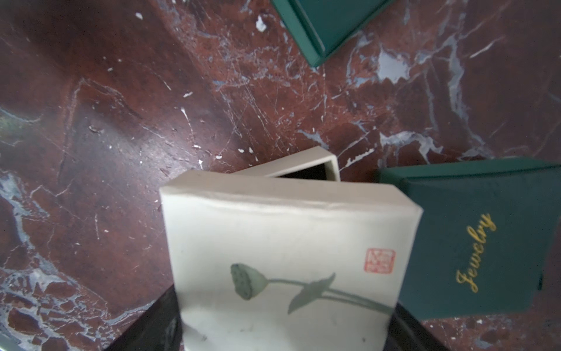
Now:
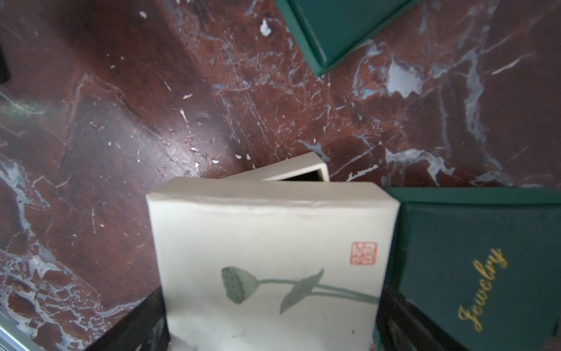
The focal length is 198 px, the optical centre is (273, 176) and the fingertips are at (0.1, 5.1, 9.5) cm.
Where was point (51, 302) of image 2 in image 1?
[56, 316]
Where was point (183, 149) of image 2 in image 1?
[185, 147]
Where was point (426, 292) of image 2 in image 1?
[427, 261]
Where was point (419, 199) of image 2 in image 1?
[414, 174]
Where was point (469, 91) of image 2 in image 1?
[451, 75]
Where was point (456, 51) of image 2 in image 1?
[438, 37]
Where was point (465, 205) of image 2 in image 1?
[457, 177]
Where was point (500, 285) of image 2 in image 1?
[491, 247]
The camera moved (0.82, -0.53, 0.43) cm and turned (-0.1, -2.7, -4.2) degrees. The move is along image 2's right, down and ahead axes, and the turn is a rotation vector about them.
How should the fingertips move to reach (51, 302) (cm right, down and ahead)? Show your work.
Same point in image 1: (56, 316)
Lens distortion: small
Corrected for the turn = (56, 316) rotated by (0.1, 2.7, 4.2) degrees = (67, 294)
Shift in x = 67 − 51 = 16 px
Pixels from centre = 67 − 273 = -206 px
Depth = (focal length × move right − pixels from centre × move ahead) / shift = (198 × 0.82 − (-206) × 0.43) / 16 = (162.36 − (-88.58)) / 16 = 250.94 / 16 = 15.7 cm
Right of the camera ≈ -17.7 cm
Down from the camera ≈ 9.4 cm
From the fingertips = (right, down, depth) − fingertips = (-17.7, 9.4, 15.7) − (0.1, 5.1, 9.5) = (-17.8, 4.3, 6.2) cm
Between the fingers? no
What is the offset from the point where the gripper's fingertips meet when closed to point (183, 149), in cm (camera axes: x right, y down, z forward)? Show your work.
Same point in image 1: (185, 147)
Lens distortion: small
Corrected for the turn = (185, 147) rotated by (0.1, 2.7, 4.2) degrees = (198, 141)
Shift in x = 198 − 183 = 15 px
Pixels from centre = 198 − 273 = -75 px
Depth = (focal length × move right − pixels from centre × move ahead) / shift = (198 × 0.82 − (-75) × 0.43) / 15 = (162.36 − (-32.25)) / 15 = 194.61 / 15 = 13.0 cm
Right of the camera ≈ -5.9 cm
Down from the camera ≈ -1.6 cm
From the fingertips = (right, down, depth) − fingertips = (-5.9, -1.6, 13.0) − (0.1, 5.1, 9.5) = (-6.0, -6.7, 3.5) cm
Between the fingers? no
